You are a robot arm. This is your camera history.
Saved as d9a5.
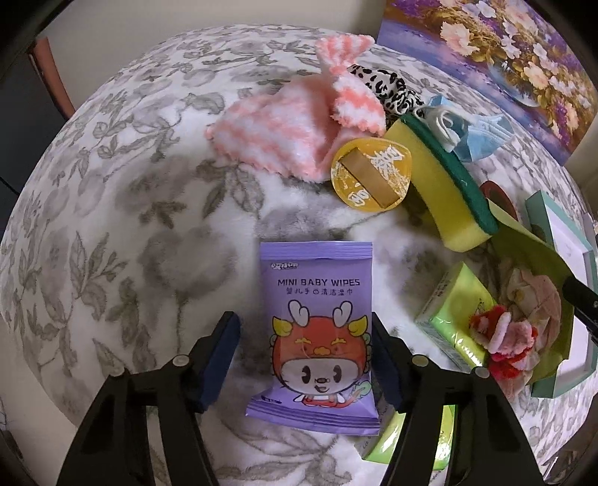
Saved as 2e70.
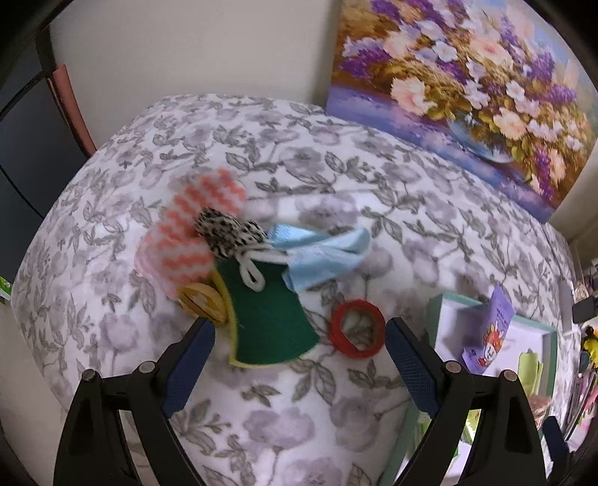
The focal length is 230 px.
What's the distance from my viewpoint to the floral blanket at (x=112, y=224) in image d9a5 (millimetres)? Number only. 135
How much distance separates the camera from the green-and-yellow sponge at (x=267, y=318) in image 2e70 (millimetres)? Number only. 178
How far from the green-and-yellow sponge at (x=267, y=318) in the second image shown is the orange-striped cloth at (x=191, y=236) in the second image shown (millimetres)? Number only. 103
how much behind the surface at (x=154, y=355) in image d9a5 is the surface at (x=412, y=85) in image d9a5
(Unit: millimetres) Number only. 114
